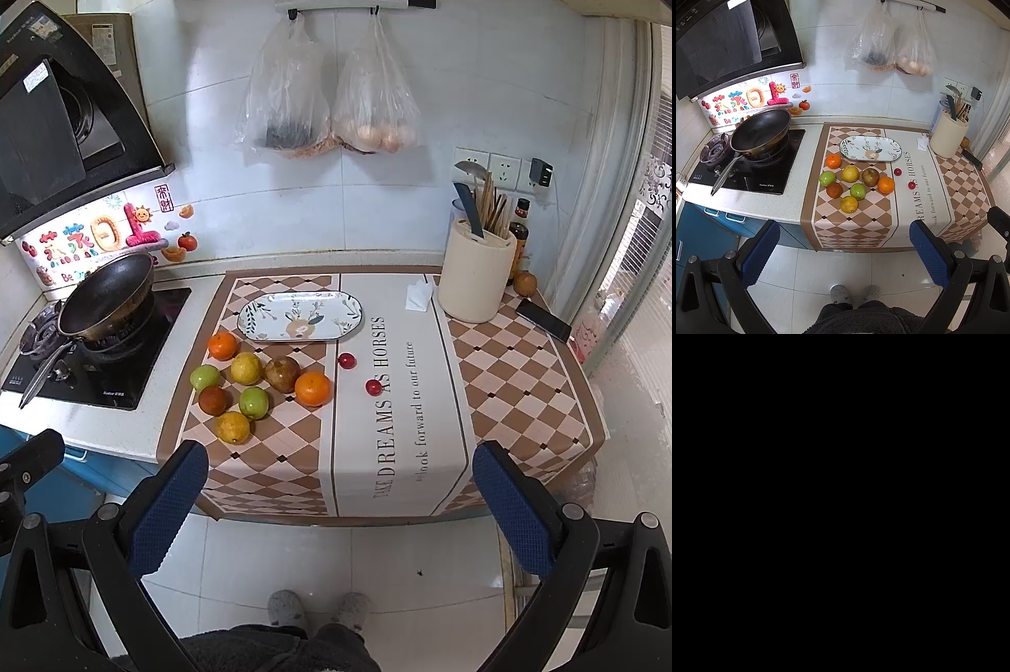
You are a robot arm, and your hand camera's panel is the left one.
**Question:** What depth does the camera see the cream utensil holder at (475, 277) at? In millimetres, please. Format: JSON
**Answer:** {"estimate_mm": 605}

**Question:** Depth estimate for the folded tissue at (418, 296), please. In millimetres, please. Format: JSON
**Answer:** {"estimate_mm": 732}

**Question:** Is the surface at (310, 128) at a shallower depth than the phone at (543, 320)? Format: JSON
**Answer:** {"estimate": true}

**Question:** The surface at (342, 457) — depth? In millimetres, please. Format: JSON
**Answer:** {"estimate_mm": 489}

**Question:** How much farther into the scene does the surface at (167, 293) lie than the surface at (457, 436)? In millimetres, please. Format: JSON
**Answer:** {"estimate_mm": 333}

